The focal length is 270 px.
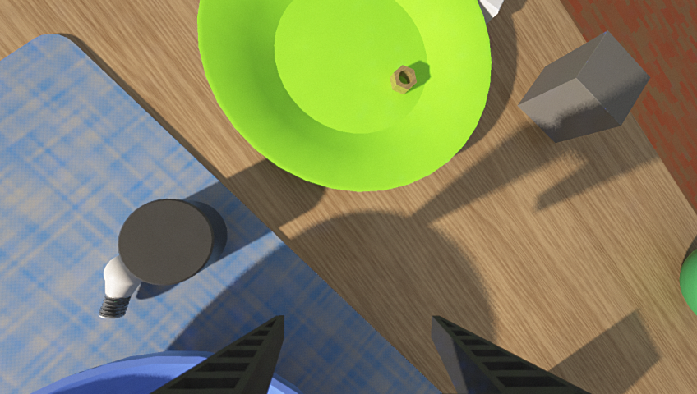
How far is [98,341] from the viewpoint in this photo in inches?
6.08

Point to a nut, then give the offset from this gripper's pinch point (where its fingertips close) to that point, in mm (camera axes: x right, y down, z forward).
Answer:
[407,75], offset (38, -155, 62)

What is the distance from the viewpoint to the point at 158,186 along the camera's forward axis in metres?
0.165

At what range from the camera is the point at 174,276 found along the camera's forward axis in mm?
137

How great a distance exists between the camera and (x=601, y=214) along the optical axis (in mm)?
236

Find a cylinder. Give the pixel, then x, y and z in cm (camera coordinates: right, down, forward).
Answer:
(171, 240), at (-9.1, 2.3, 13.7)

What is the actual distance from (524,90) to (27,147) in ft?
1.139

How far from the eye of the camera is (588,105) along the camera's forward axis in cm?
18.7

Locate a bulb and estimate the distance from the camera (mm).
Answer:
[117,289], 143 mm

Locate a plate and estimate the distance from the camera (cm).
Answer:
[341, 84], 19.0 cm

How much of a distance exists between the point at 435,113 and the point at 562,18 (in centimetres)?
16.7

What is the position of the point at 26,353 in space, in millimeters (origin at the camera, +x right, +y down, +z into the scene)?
(-178, 87, 148)

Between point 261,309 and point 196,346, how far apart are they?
0.140ft

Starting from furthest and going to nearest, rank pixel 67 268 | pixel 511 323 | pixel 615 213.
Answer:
1. pixel 615 213
2. pixel 511 323
3. pixel 67 268

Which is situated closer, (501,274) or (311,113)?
(311,113)

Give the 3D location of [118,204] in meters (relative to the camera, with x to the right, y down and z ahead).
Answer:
(-0.138, 0.005, 0.160)

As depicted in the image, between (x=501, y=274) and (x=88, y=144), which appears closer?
(x=88, y=144)

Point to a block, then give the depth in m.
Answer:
[490, 8], 0.202 m

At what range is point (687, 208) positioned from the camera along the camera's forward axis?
25.8 centimetres

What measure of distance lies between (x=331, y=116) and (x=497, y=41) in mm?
160

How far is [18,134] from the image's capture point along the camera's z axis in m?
0.152

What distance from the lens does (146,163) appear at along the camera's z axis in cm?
16.4

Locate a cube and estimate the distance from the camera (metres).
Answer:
[585,90], 0.180 metres
